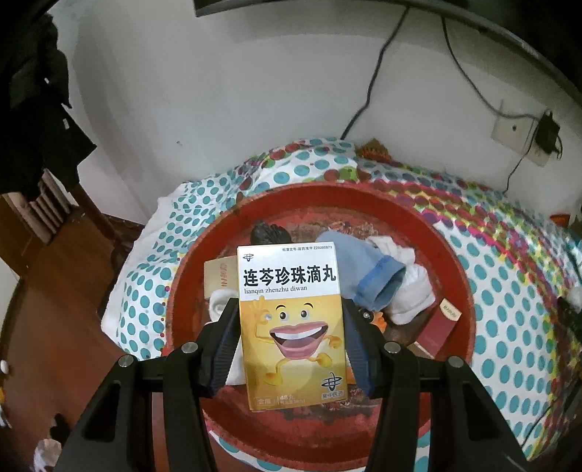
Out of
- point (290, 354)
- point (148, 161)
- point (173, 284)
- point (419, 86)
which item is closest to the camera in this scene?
point (290, 354)

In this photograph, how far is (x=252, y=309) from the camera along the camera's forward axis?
0.341ft

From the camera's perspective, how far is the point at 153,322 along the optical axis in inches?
13.71

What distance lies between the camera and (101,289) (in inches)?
37.23

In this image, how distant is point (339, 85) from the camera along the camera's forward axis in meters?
0.333

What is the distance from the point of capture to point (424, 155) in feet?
1.221

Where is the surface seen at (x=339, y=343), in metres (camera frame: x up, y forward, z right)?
(-0.053, 0.101, 0.024)

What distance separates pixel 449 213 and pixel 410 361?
339 mm

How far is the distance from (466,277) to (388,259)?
112 mm

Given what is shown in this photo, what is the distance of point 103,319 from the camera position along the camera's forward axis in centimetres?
36.7

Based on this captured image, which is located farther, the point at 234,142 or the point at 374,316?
the point at 234,142

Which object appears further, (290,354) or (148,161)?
(148,161)

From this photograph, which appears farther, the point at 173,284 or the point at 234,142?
the point at 234,142

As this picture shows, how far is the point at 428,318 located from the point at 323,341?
0.592ft

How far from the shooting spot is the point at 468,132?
0.292 metres

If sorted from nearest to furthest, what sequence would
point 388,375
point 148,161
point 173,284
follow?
point 388,375, point 173,284, point 148,161

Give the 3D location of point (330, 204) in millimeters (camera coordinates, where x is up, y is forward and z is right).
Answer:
(46, 318, 56)

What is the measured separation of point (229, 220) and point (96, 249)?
149.1 centimetres

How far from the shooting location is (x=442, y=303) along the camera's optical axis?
0.189 m

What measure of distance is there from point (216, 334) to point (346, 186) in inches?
10.37

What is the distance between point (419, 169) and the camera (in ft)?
1.256

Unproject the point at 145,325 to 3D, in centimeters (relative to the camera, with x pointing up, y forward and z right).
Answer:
(-16.9, 34.4, -27.8)

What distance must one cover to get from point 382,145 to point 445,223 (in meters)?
0.195
